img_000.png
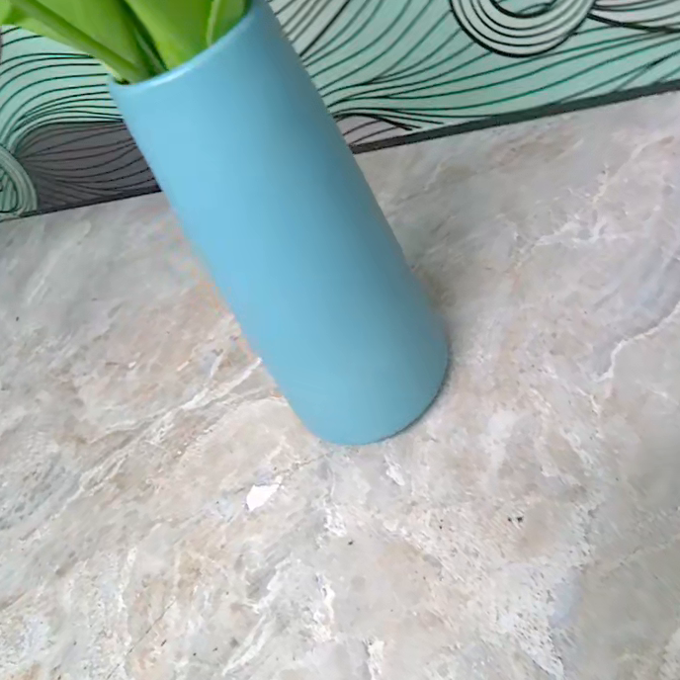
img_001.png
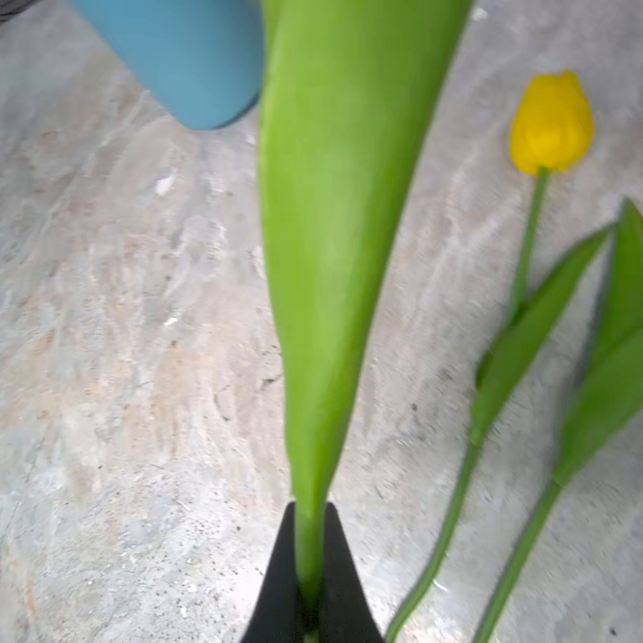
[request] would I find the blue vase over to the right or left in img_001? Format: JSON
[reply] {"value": "left"}
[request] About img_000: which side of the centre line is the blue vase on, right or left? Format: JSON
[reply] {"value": "left"}
